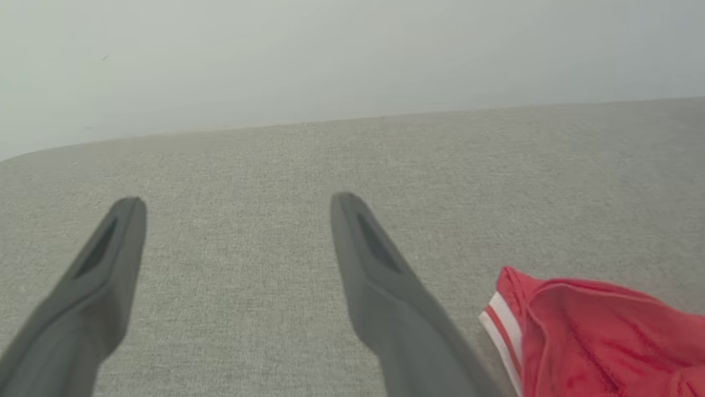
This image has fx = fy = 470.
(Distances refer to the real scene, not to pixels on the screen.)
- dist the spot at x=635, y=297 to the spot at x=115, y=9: 26.6 in.
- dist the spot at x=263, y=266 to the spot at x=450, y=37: 19.2 in.
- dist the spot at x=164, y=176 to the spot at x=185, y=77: 12.9 in.
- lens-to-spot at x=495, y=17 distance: 25.6 in.
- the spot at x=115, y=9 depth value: 23.9 in.
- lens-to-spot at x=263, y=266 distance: 11.6 in.
